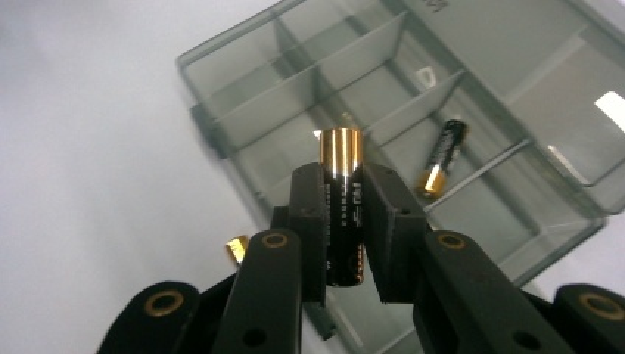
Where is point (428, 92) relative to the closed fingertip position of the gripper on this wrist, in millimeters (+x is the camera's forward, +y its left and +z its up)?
(54, -52, 50)

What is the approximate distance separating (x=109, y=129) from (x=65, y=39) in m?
0.090

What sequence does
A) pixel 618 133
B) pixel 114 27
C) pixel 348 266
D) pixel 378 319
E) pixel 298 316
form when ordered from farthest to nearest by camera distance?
1. pixel 114 27
2. pixel 618 133
3. pixel 378 319
4. pixel 348 266
5. pixel 298 316

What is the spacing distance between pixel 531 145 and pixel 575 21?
5.24 inches

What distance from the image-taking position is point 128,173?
207 mm

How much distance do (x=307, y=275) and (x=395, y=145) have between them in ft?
0.460

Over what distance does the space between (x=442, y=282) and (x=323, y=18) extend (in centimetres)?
22.2

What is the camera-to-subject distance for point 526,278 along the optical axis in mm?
139

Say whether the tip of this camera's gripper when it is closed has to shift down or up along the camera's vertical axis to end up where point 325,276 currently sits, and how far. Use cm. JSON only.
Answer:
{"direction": "down", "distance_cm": 1.9}

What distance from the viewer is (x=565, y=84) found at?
0.207 m

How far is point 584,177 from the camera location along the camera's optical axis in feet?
0.614

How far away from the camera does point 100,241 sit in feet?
0.639

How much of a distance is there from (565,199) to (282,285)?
16.7cm

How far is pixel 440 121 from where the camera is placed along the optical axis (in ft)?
0.666

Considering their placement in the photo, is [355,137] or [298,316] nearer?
[298,316]

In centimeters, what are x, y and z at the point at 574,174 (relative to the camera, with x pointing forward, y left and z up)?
(18.8, -15.5, 0.1)

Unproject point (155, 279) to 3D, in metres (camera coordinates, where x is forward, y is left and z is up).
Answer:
(0.187, 0.092, -0.060)

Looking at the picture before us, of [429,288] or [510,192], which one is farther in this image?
[510,192]

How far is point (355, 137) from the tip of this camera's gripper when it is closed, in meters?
0.021

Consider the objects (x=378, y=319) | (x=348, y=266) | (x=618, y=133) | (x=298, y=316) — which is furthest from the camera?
(x=618, y=133)

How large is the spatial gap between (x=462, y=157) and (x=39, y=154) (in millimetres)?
276

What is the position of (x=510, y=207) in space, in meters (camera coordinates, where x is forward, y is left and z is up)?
(0.186, -0.116, -0.018)

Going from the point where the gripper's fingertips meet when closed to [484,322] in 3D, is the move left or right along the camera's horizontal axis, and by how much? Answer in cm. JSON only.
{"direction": "right", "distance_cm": 1.7}

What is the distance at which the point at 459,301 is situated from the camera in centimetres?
5.4

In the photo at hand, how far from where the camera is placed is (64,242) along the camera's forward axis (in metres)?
0.196

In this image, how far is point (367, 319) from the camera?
17.4cm

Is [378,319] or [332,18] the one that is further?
[332,18]
